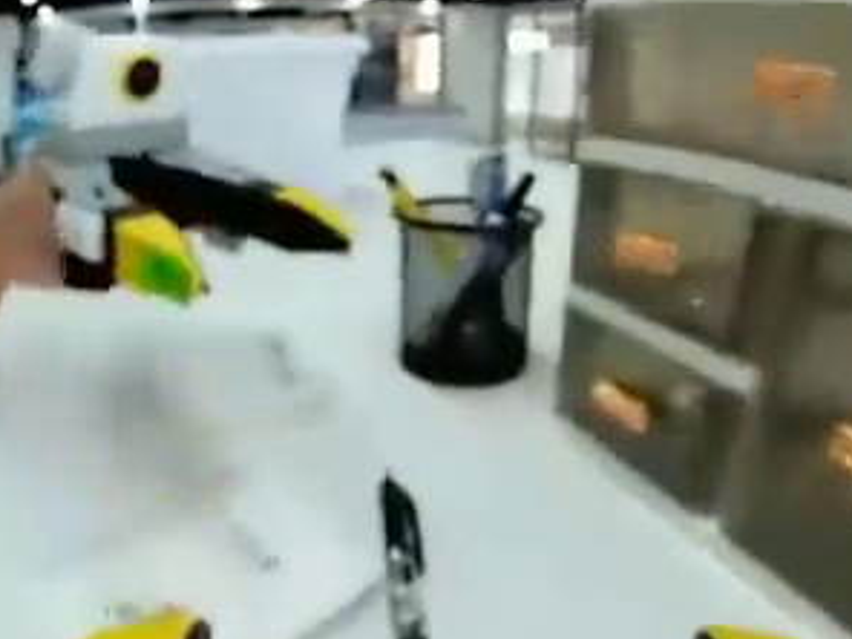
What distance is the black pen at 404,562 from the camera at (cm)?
20.6

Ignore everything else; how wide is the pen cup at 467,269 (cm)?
7.5

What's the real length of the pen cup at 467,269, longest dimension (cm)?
11.4

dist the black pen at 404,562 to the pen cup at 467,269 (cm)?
17.2

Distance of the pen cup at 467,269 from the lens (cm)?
32.8

